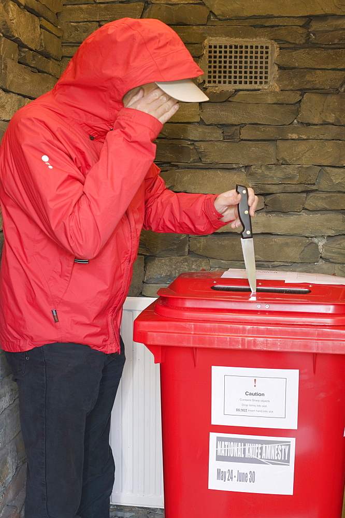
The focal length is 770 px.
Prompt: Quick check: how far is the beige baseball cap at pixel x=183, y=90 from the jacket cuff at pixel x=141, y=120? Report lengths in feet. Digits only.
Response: 0.4

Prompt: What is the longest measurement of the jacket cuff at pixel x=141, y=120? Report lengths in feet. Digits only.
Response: 0.4

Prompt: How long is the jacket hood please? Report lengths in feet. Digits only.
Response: 1.1

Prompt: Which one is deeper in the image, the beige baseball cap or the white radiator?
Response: white radiator

